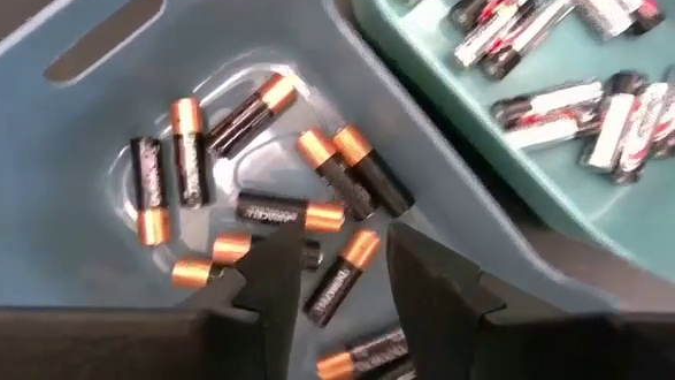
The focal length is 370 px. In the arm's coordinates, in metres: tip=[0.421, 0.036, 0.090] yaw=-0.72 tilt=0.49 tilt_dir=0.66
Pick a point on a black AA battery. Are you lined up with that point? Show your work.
Black AA battery: at (374, 173)
Where the gripper would land: (320, 236)
Gap right in the image: about 0.025 m
Gap up in the image: about 0.028 m
Image right, in the arm's axes = (cos(yaw), sin(yaw)) = (cos(-0.72), sin(-0.72)) = (0.752, -0.659)
Image up, in the arm's axes = (-sin(yaw), cos(yaw)) = (0.659, 0.752)
Move = gap right * image right + gap up * image up = 0.025 * (0.752, -0.659) + 0.028 * (0.659, 0.752) = (0.037, 0.005) m
Goal = tip + move = (0.421, 0.036) + (0.037, 0.005) = (0.458, 0.041) m
Distance to move = sqrt(0.037^2 + 0.005^2) = 0.037 m
Lined up (within 0.02 m)? 0.037 >= 0.02, so no
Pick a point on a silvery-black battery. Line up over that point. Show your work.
Silvery-black battery: at (601, 151)
Where the gripper would land: (320, 236)
Gap right in the image: about 0.137 m
Gap up in the image: about 0.039 m
Image right, in the arm's axes = (cos(yaw), sin(yaw)) = (cos(-0.72), sin(-0.72)) = (0.752, -0.659)
Image up, in the arm's axes = (-sin(yaw), cos(yaw)) = (0.659, 0.752)
Move = gap right * image right + gap up * image up = 0.137 * (0.752, -0.659) + 0.039 * (0.659, 0.752) = (0.129, -0.061) m
Goal = tip + move = (0.421, 0.036) + (0.129, -0.061) = (0.550, -0.025) m
Distance to move = sqrt(0.129^2 + (-0.061)^2) = 0.143 m
Lined up to begin with (within 0.02 m)? 0.143 >= 0.02, so no
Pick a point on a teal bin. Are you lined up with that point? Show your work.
Teal bin: at (612, 214)
Where the gripper would land: (320, 236)
Gap right in the image: about 0.147 m
Gap up in the image: about 0.009 m
Image right, in the arm's axes = (cos(yaw), sin(yaw)) = (cos(-0.72), sin(-0.72)) = (0.752, -0.659)
Image up, in the arm's axes = (-sin(yaw), cos(yaw)) = (0.659, 0.752)
Move = gap right * image right + gap up * image up = 0.147 * (0.752, -0.659) + 0.009 * (0.659, 0.752) = (0.116, -0.090) m
Goal = tip + move = (0.421, 0.036) + (0.116, -0.090) = (0.537, -0.054) m
Distance to move = sqrt(0.116^2 + (-0.090)^2) = 0.147 m
Lined up (within 0.02 m)? 0.147 >= 0.02, so no
